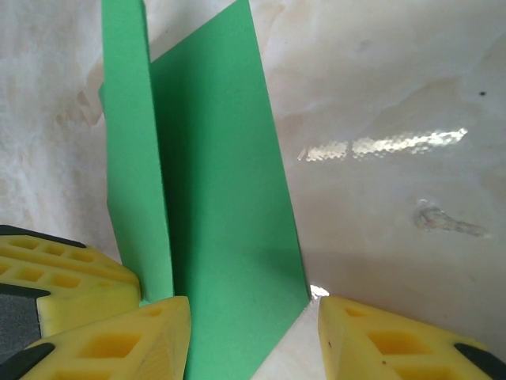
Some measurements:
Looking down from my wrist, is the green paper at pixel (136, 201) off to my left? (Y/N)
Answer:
Y.
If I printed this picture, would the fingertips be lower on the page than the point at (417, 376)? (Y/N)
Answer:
N.
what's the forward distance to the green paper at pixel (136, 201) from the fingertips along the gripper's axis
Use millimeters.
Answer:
Still 40mm.
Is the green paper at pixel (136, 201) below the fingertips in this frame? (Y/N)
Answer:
N.
